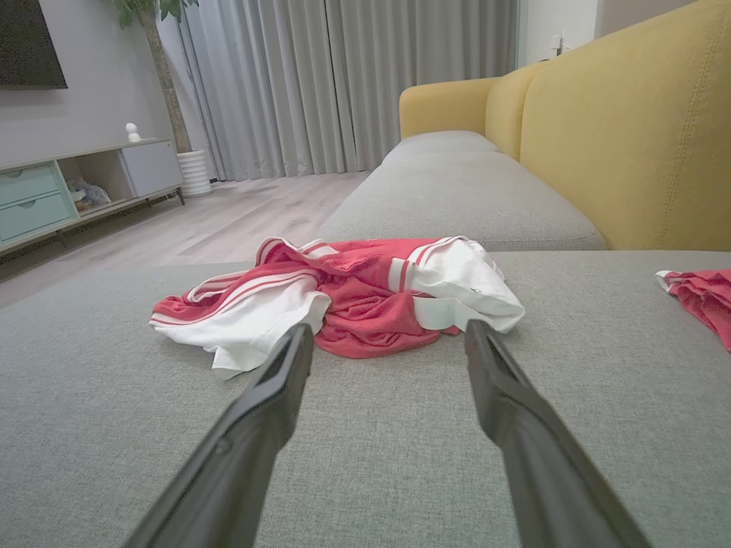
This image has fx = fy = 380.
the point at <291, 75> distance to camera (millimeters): 3623
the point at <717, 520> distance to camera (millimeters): 150
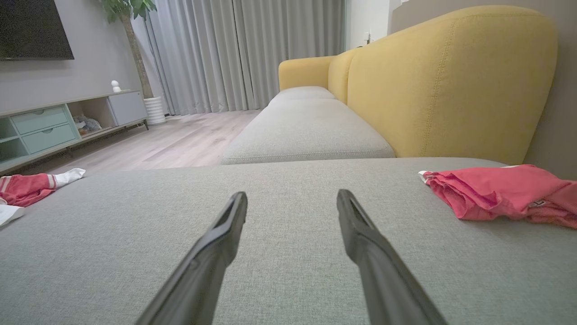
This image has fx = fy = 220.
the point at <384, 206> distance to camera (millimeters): 300
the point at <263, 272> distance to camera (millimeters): 223
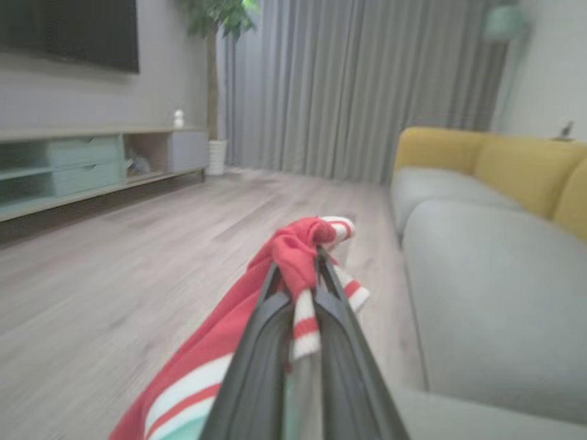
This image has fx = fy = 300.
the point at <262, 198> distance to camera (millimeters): 2510
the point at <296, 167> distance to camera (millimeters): 3704
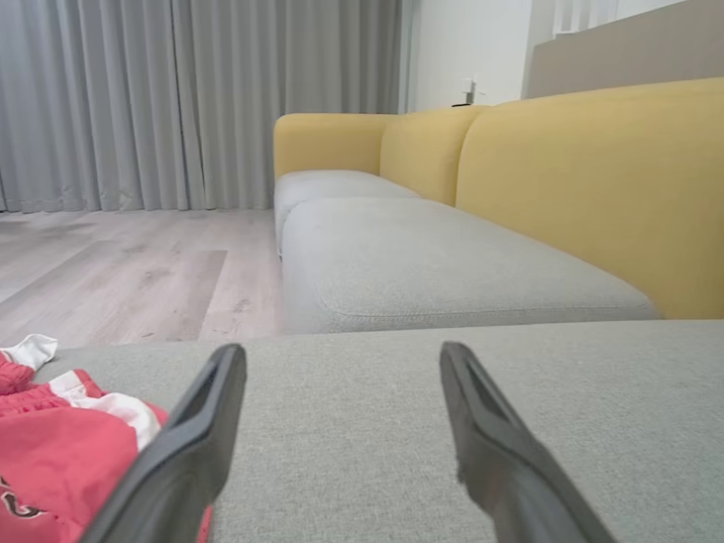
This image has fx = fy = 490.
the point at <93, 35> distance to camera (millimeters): 3291
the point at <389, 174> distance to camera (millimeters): 2638
